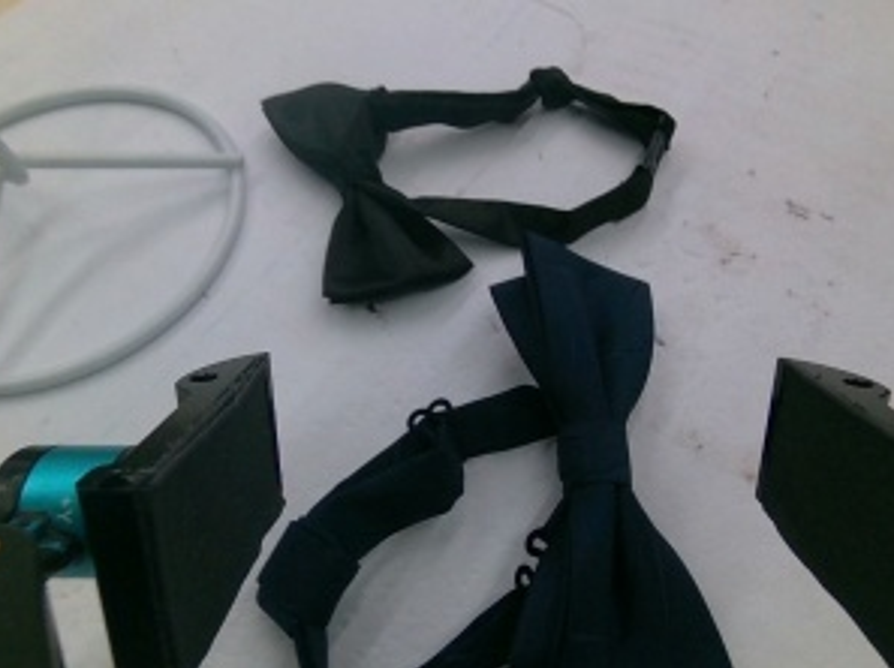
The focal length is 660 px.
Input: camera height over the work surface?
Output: approximately 0.172 m
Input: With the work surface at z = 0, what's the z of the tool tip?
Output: approximately 0.069 m
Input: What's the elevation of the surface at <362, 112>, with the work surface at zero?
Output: approximately 0.019 m
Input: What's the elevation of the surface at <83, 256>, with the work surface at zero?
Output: approximately 0.000 m
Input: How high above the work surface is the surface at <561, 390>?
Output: approximately 0.022 m
